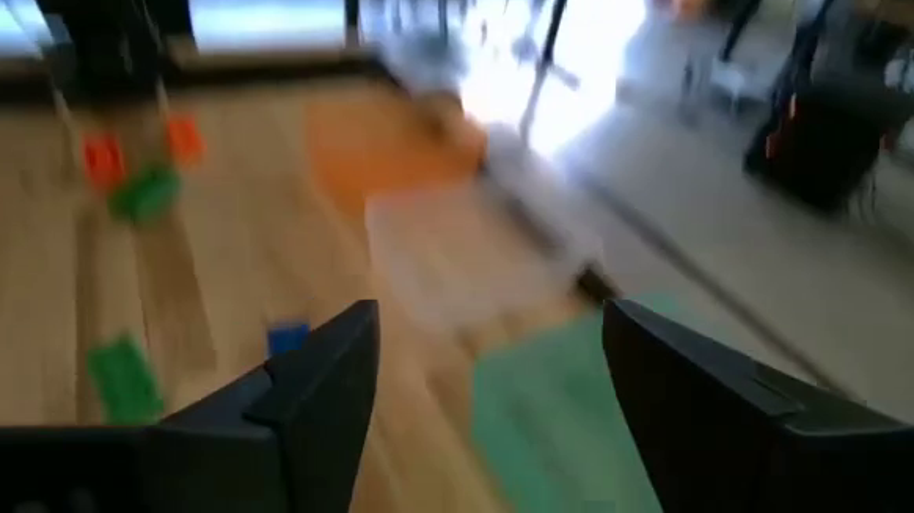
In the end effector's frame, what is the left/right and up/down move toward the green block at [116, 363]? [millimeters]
left by 248, down by 158

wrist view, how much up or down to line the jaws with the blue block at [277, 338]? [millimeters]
down by 158

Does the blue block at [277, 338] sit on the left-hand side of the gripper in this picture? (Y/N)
Y.

